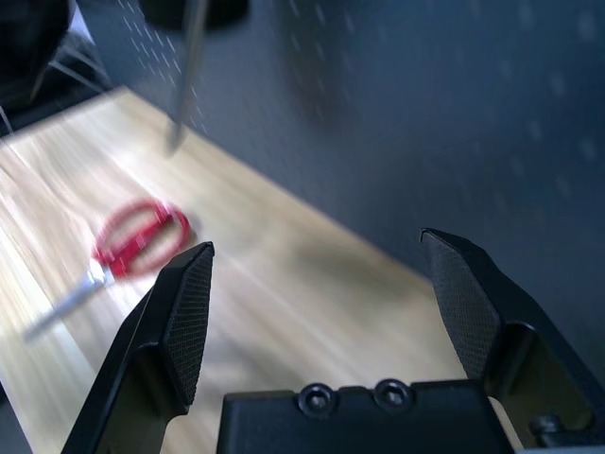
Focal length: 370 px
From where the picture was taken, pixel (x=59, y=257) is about 33.6 cm away.
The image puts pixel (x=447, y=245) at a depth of 11.1 cm.
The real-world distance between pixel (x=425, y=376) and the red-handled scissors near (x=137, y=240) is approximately 26.2 cm.
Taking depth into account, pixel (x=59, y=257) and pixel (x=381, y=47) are 32.0 cm apart.
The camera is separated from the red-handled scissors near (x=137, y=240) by 33.3 cm.
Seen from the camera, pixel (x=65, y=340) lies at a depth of 28.1 cm.
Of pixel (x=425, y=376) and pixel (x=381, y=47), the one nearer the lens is pixel (x=381, y=47).
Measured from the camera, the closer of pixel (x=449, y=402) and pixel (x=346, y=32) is pixel (x=449, y=402).
